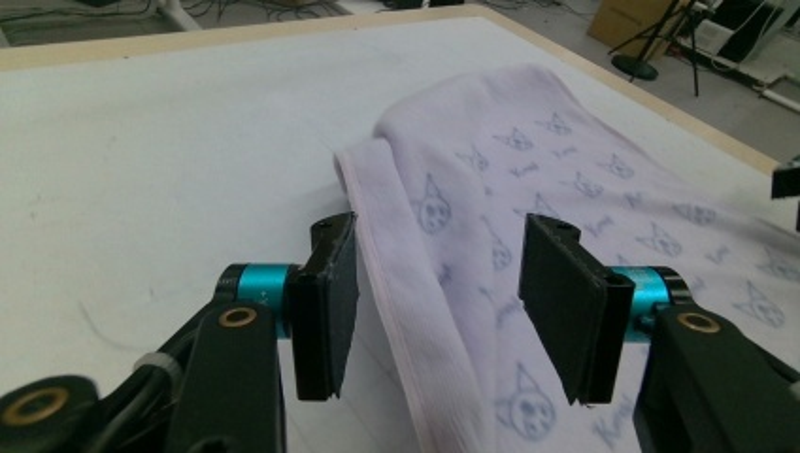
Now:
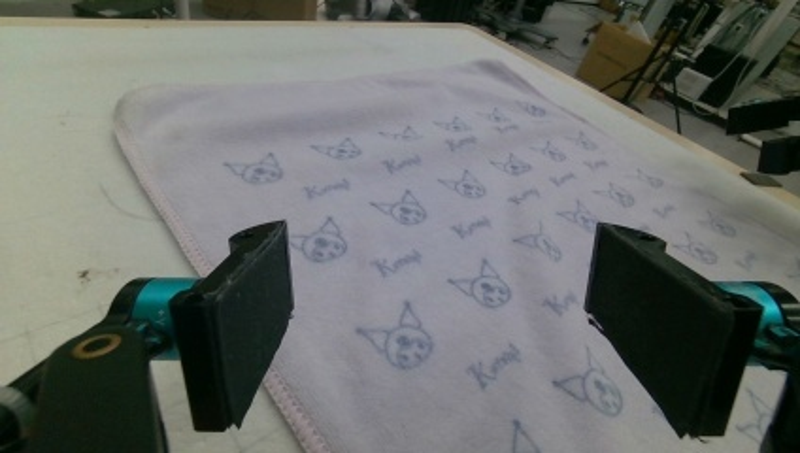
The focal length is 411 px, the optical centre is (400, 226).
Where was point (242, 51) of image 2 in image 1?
[235, 79]
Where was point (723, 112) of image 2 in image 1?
[743, 67]
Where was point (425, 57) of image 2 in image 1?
[439, 63]
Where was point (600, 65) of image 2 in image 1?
[614, 21]
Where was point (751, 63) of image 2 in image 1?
[777, 12]
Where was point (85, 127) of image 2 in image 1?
[61, 216]
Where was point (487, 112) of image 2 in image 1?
[513, 134]
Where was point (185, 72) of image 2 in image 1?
[173, 119]
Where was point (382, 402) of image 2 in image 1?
out of view
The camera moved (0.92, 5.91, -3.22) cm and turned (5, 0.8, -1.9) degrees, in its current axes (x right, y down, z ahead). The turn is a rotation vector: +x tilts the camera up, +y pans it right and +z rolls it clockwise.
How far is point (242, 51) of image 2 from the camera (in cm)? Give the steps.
In image 1: (235, 79)
Lens distortion: small
Without the rotation = (235, 79) rotated by (-5, -0.8, 1.9) degrees = (237, 112)
Parallax in y = 112 - 51 = 61 px
Pixels from centre = 112 - 226 = -114 px
Depth = (focal length * move down - pixels from centre * move ahead) / parallax = (411 * 5.91 - (-114) * (-3.22)) / 61 = (2429.01 - 367.08) / 61 = 2061.93 / 61 = 33.8 cm
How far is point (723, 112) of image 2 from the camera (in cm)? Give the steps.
In image 1: (743, 67)
Lens distortion: small
Without the rotation = (743, 67) rotated by (-5, -0.8, 1.9) degrees = (728, 119)
Parallax in y = 119 - 112 = 7 px, too small to triangulate
Depth ≈ 282.5 cm
